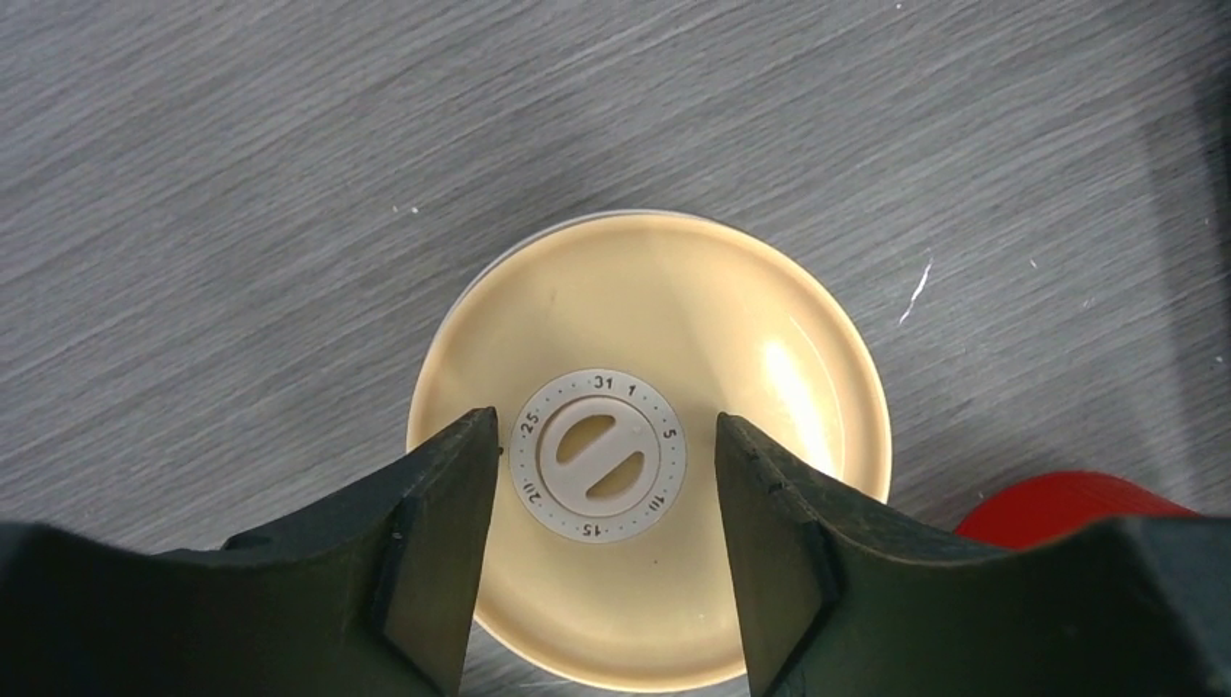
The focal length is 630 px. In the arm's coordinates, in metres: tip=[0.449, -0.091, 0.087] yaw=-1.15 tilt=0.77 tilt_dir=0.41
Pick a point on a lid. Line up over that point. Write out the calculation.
Lid: at (643, 323)
Spot straight below the gripper: (604, 427)
Gap right in the picture ≈ 0.009 m
Gap up in the picture ≈ 0.025 m
Picture right, in the arm's axes = (cos(yaw), sin(yaw)) = (cos(-1.15), sin(-1.15)) = (0.408, -0.913)
Picture up, in the arm's axes = (-sin(yaw), cos(yaw)) = (0.913, 0.408)
Move = gap right · picture right + gap up · picture up = 0.009 · (0.408, -0.913) + 0.025 · (0.913, 0.408) = (0.026, 0.002) m
Goal = tip + move = (0.449, -0.091) + (0.026, 0.002) = (0.475, -0.089) m
Length of the move = √(0.026² + 0.002²) = 0.026 m
Lined up already (within 0.02 m)? 0.026 ≥ 0.02, so no
